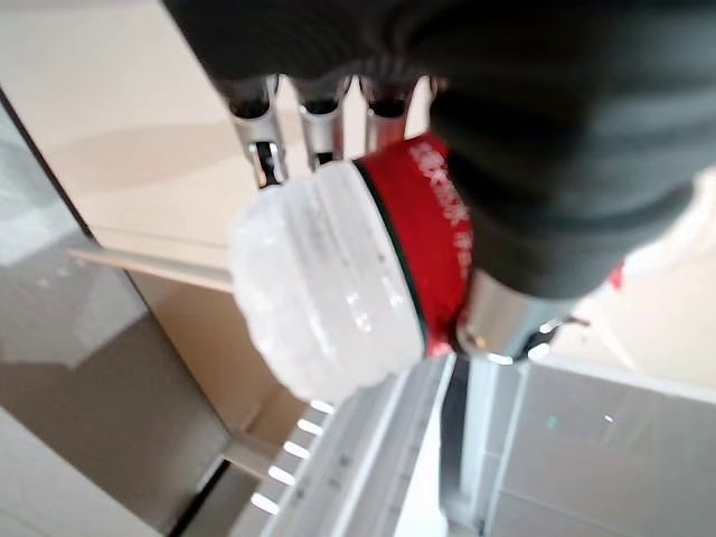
depth at pixel (363, 392): 0.425 metres
depth of pixel (262, 239): 0.092 metres
pixel (406, 357) camera depth: 0.100 metres
